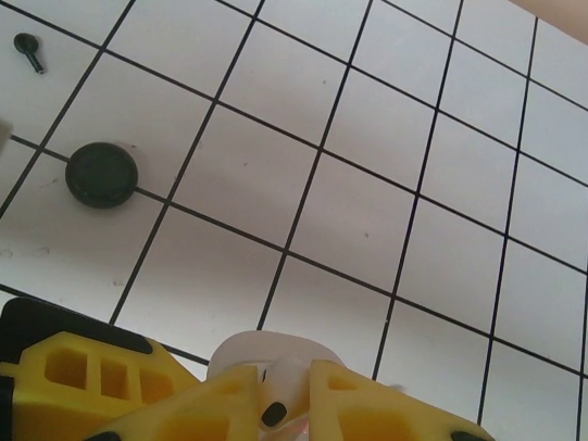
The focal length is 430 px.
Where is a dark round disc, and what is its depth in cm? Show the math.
Pixel: (101, 171)
Opposite edges: (65, 175), (137, 175)
Size in pixels = 137 - 65 = 72 px
Actual size: about 4.8 cm
Depth = focal length * actual size / size in pixels = 430 * 4.8 / 72 = 28.7 cm
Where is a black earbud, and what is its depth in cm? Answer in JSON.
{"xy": [26, 43], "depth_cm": 32.6}
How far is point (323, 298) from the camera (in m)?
0.342
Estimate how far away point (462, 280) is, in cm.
38.2
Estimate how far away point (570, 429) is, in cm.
37.0
